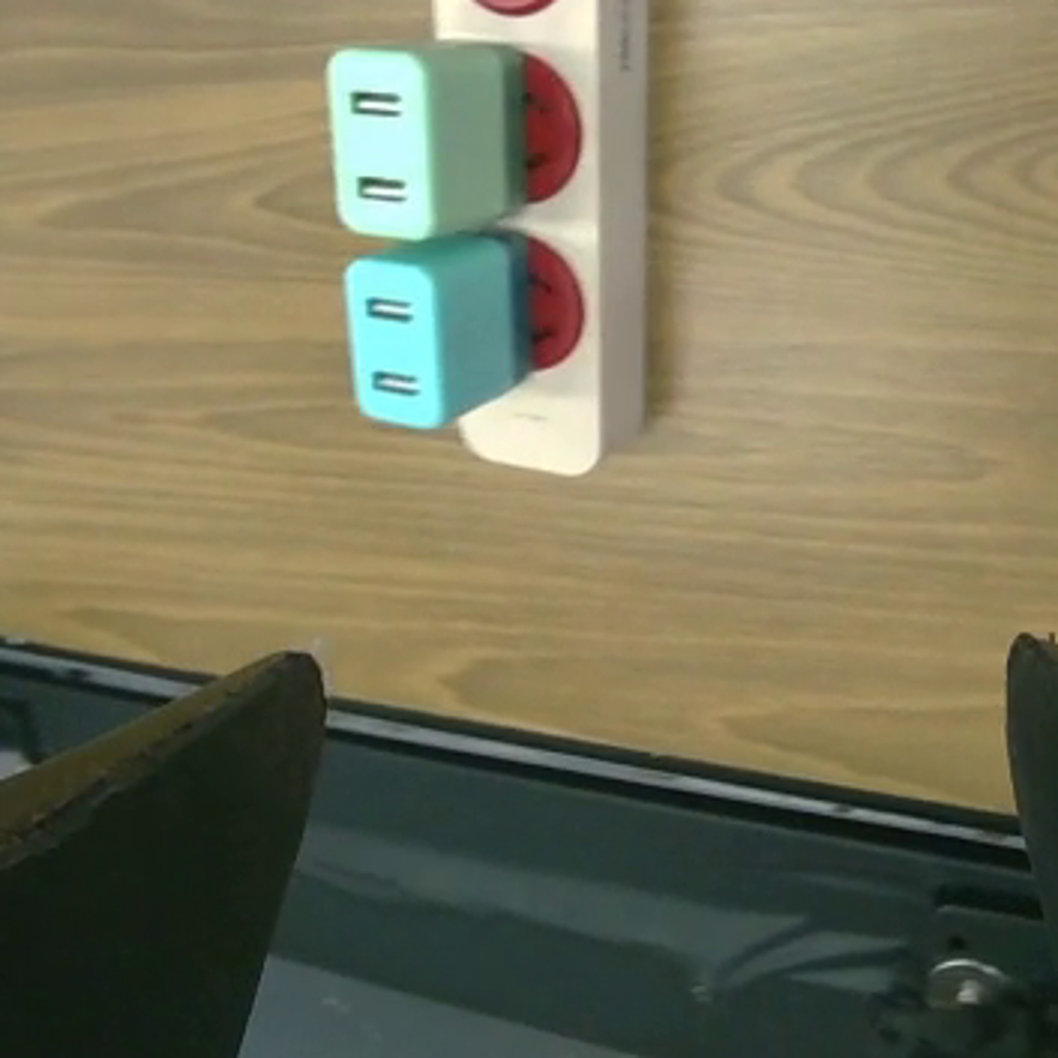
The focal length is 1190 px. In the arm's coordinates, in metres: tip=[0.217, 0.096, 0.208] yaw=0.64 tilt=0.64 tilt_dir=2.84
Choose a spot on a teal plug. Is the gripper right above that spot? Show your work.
Teal plug: pixel (427, 121)
Spot straight below the gripper: (968, 354)
Gap right in the image ≈ -0.102 m
Gap up in the image ≈ 0.061 m
Image right, in the arm's axes = (cos(yaw), sin(yaw)) = (cos(0.64), sin(0.64)) = (0.802, 0.597)
Image up, in the arm's axes = (-sin(yaw), cos(yaw)) = (-0.597, 0.802)
Move = gap right × image right + gap up × image up = -0.102 × (0.802, 0.597) + 0.061 × (-0.597, 0.802) = (-0.118, -0.012) m
Target = tip + move = (0.217, 0.096) + (-0.118, -0.012) = (0.099, 0.084) m
Length of the move = √((-0.118)² + (-0.012)²) = 0.119 m
Lined up (within 0.02 m)? 0.119 ≥ 0.02, so no
